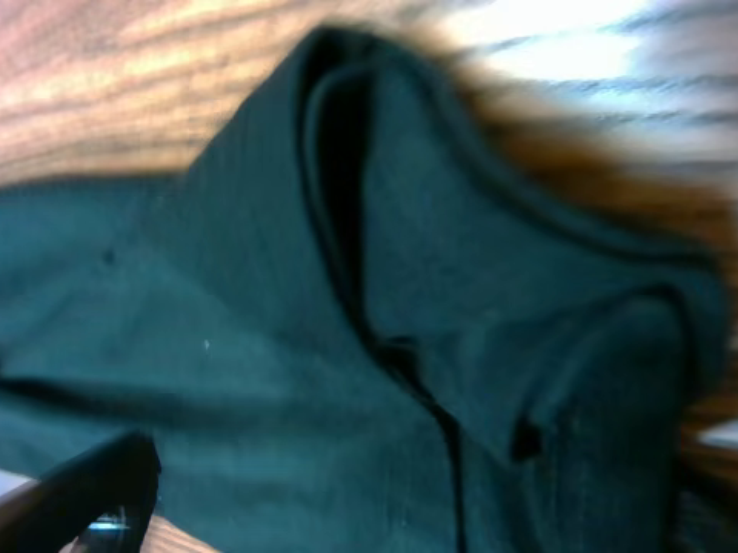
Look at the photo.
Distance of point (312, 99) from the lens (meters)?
Close to 0.090 m.
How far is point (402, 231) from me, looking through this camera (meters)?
About 0.093 m.
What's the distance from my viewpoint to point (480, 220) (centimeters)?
Depth: 8.3 cm.
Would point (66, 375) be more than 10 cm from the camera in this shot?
Yep.
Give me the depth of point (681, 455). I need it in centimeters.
8.9 cm, roughly.
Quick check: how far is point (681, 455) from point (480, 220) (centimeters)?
I'd say 5.7 cm.
